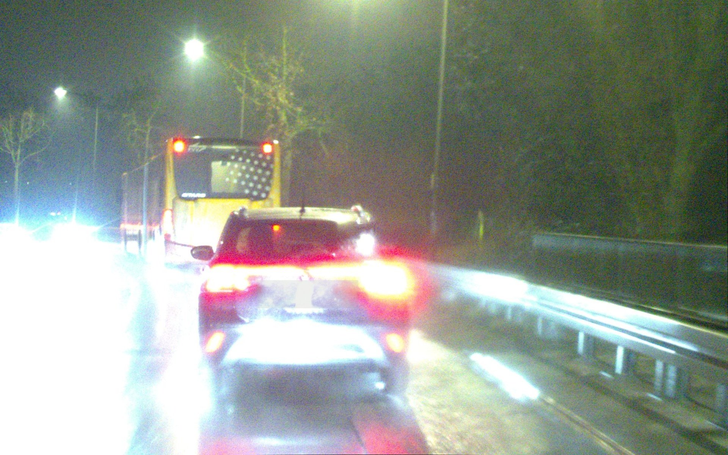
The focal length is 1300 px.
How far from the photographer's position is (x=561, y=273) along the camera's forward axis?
23.3 m

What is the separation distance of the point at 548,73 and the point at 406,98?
26.4 meters

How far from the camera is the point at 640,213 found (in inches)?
829

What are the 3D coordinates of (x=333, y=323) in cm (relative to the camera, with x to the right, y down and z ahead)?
(-21, 74, 962)

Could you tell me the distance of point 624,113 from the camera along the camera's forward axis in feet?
68.3

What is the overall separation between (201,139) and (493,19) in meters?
6.50

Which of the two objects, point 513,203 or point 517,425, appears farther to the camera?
point 513,203

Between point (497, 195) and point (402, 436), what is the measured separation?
2296cm

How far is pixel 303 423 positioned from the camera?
9.27 m

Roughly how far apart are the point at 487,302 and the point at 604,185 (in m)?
8.59

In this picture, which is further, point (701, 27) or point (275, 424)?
point (701, 27)

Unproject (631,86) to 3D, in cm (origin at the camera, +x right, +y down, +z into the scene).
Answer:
(430, -215, 2064)

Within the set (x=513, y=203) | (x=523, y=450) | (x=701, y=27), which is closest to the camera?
(x=523, y=450)

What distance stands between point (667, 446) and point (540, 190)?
22.2m

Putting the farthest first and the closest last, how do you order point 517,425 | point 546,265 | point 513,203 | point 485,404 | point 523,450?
point 513,203
point 546,265
point 485,404
point 517,425
point 523,450

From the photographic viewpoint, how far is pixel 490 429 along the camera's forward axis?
9.02 meters

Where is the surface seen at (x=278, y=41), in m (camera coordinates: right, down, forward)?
(-2.58, -5.62, 40.44)

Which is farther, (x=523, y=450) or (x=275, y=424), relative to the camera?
(x=275, y=424)

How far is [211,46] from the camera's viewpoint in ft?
131

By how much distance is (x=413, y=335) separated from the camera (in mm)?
9664

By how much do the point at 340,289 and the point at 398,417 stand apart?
1065 millimetres

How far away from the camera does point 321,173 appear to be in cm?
952

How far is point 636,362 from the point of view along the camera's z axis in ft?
35.7
